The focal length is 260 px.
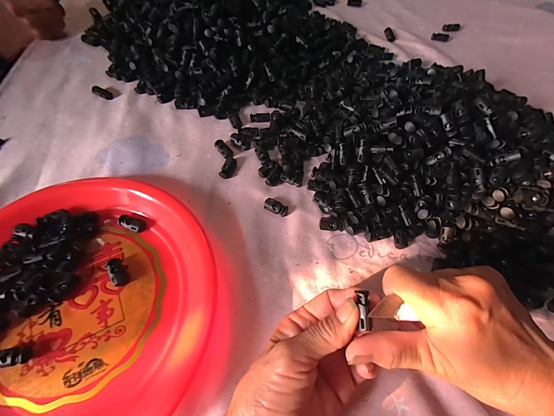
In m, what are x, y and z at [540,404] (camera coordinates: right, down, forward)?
(0.157, 0.117, 0.152)

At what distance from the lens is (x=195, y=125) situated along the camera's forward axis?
351 mm

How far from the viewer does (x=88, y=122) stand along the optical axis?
34.4cm

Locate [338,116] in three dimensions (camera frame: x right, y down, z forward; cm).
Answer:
(8.3, -12.2, 34.2)

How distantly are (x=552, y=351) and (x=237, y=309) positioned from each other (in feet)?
0.744

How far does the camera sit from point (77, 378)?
21.2 centimetres

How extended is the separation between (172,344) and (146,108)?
306 mm

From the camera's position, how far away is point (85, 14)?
45.2 cm

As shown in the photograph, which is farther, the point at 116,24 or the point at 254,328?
the point at 116,24

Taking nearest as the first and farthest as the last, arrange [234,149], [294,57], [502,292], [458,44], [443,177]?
1. [502,292]
2. [443,177]
3. [234,149]
4. [294,57]
5. [458,44]

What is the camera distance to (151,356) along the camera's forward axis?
0.221m

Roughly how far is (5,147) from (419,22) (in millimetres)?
677

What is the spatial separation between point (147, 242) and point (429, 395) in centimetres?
30.3

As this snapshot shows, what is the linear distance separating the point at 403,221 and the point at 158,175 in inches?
11.43

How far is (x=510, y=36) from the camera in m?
0.459

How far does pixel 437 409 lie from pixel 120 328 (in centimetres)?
28.6

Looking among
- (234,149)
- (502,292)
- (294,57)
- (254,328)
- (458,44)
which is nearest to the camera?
(502,292)

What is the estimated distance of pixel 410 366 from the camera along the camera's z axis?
17.0 cm

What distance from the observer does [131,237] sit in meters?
0.275

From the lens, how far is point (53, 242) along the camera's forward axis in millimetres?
257

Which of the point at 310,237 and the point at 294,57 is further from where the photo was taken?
the point at 294,57

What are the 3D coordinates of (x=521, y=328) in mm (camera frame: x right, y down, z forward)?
(156, 76, 162)

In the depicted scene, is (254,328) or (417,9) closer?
(254,328)
